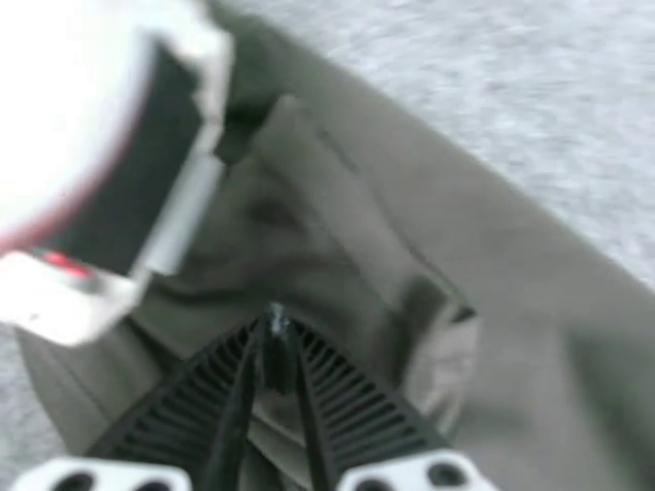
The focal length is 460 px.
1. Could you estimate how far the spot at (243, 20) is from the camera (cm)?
19.0 cm
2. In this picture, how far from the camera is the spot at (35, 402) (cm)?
13.9 cm
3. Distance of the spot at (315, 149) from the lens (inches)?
6.6 in
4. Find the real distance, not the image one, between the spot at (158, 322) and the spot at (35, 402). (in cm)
4.2 cm
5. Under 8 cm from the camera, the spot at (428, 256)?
no
